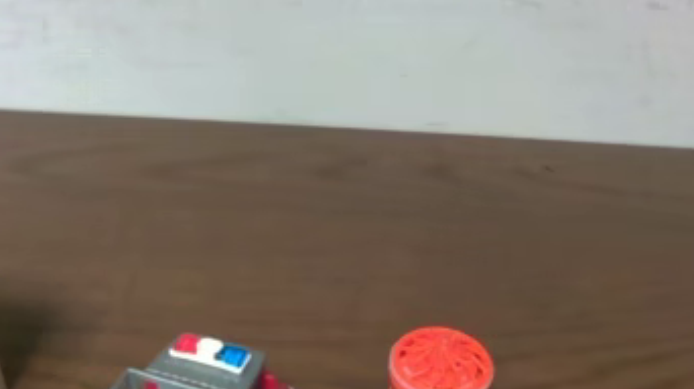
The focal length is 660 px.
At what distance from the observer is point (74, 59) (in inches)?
22.89

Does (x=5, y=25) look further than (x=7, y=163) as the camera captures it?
Yes

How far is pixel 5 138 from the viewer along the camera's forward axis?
556 mm

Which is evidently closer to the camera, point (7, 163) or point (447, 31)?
point (7, 163)

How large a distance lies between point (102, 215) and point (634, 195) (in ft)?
1.355

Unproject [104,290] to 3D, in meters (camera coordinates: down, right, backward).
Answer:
(0.058, -0.144, -0.391)

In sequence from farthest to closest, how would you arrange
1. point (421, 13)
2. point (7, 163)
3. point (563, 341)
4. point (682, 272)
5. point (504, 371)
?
point (421, 13), point (7, 163), point (682, 272), point (563, 341), point (504, 371)

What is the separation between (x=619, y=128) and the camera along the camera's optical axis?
0.613 m

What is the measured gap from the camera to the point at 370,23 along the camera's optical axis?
1.851 ft

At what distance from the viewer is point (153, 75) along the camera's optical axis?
0.589 m

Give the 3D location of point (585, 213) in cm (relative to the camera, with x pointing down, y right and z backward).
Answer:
(1.5, 18.5, -50.7)

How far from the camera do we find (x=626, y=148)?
0.616 meters

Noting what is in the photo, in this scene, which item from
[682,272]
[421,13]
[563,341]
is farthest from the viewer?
[421,13]

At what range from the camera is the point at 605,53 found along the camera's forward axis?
57.7 cm

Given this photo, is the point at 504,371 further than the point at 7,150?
No

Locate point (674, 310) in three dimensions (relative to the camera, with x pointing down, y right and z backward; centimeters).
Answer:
(7.3, 20.6, -40.4)

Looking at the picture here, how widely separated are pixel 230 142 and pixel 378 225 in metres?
0.174

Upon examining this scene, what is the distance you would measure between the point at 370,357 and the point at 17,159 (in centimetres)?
34.2

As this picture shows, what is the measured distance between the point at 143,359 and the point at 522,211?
0.977 ft

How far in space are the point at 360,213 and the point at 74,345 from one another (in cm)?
21.8

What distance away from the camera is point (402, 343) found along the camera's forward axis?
333 mm

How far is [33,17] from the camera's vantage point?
0.563 metres

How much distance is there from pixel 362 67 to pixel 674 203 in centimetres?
28.4
